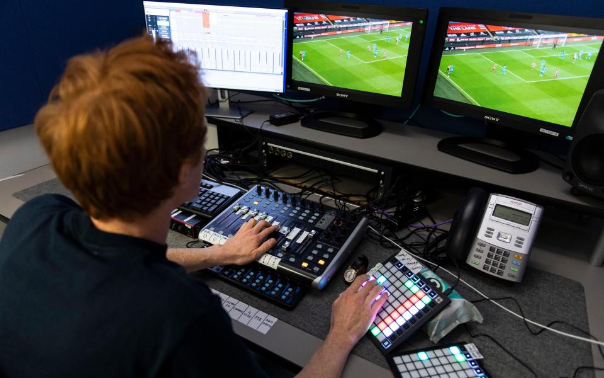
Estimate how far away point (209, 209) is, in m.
1.246
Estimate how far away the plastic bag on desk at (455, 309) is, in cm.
88.2
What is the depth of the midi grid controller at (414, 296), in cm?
90.9
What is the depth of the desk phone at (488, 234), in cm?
104.5
